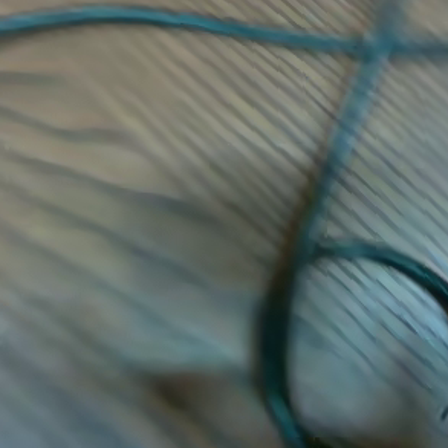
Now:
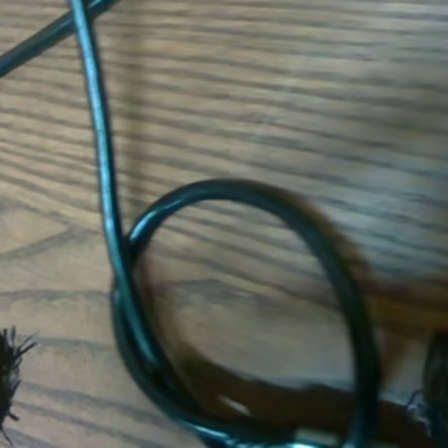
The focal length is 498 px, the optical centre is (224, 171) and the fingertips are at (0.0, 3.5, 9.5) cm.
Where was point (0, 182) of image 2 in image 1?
[131, 119]
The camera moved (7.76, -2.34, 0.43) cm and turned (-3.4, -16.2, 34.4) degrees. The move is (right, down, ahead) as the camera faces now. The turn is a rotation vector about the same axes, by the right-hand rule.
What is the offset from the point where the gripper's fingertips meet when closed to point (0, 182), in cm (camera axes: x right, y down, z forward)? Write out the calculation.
Match in image 1: (131, 119)
Lens distortion: small
Without the rotation = (131, 119) rotated by (3.4, 16.2, -34.4) degrees = (243, 112)
Shift in x = 243 − 0 = 243 px
Pixels from centre = 243 − 224 = 19 px
Depth = (focal length × move right − pixels from centre × move ahead) ÷ shift = (498 × 7.76 − 19 × 0.43) ÷ 243 = (3864.48 − 8.17) ÷ 243 = 3856.31 ÷ 243 = 15.9 cm
Right of the camera = (x − centre x) × depth ÷ focal length = (0 − 224) × 15.9 ÷ 498 = -7.2 cm
Down from the camera = (y − centre y) × depth ÷ focal length = (182 − 171) × 15.9 ÷ 498 = 0.4 cm
From the fingertips = (right, down, depth) − fingertips = (-7.2, 0.4, 15.9) − (0.0, 3.5, 9.5) = (-7.2, -3.1, 6.4) cm
Would the fingertips close on that exact spot? no
